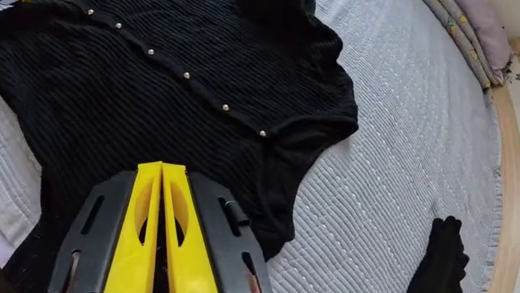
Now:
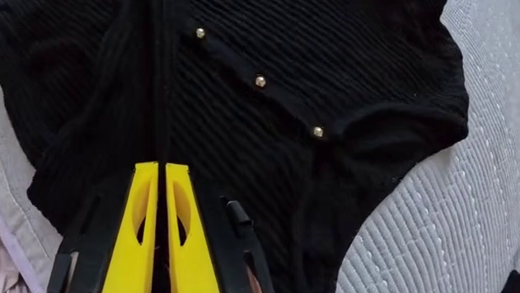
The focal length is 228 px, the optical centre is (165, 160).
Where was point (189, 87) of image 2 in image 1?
[181, 109]
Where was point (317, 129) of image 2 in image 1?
[262, 132]
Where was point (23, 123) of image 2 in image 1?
[34, 134]
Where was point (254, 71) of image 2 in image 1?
[221, 101]
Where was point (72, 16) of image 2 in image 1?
[81, 51]
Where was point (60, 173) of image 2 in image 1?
[79, 174]
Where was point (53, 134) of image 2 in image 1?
[70, 143]
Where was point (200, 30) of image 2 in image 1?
[186, 74]
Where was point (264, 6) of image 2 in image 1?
[223, 60]
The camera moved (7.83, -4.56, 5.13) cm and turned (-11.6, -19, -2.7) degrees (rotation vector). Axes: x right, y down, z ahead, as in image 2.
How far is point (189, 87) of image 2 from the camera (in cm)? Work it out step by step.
Match in image 1: (181, 109)
Lens distortion: small
With the camera's turn undone = (181, 109) rotated by (11.6, 19, 2.7) degrees = (271, 53)
Shift in x = 271 - 189 = 82 px
Pixels from centre = 271 - 165 = 106 px
Depth = (focal length × move right - pixels from centre × move ahead) / shift = (228 × 7.83 - 106 × 5.13) / 82 = (1785.24 - 543.78) / 82 = 1241.46 / 82 = 15.1 cm
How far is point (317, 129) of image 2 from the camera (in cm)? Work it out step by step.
Match in image 1: (262, 132)
Lens distortion: too large to triangulate
Depth by eye ≈ 12.5 cm
